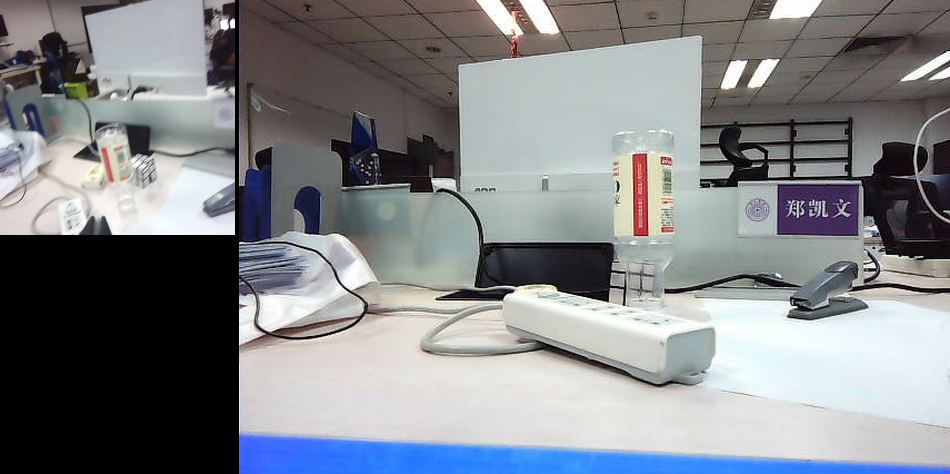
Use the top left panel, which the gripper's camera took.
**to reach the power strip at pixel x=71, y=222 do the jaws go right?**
No.

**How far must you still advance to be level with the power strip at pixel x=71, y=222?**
Still 251 millimetres.

